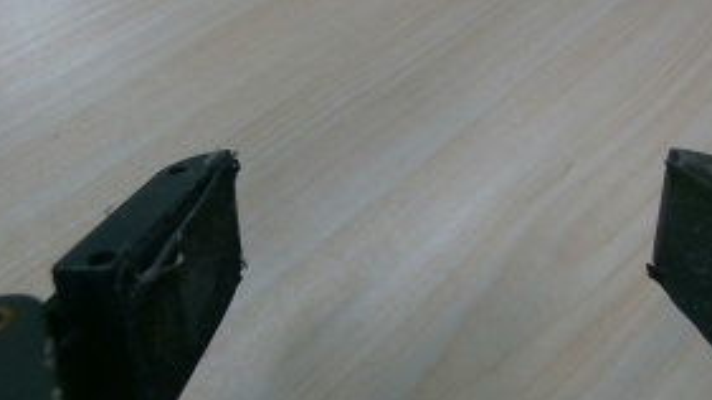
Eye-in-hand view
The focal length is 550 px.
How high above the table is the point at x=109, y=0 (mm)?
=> 0
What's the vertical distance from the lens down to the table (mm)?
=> 130
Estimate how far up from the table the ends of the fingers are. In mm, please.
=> 32
